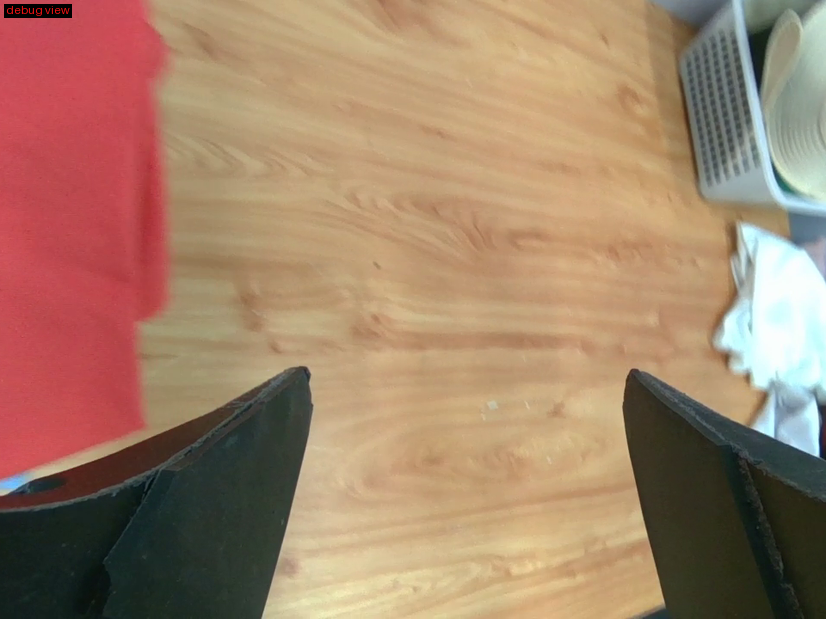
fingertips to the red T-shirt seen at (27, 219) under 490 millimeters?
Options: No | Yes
Yes

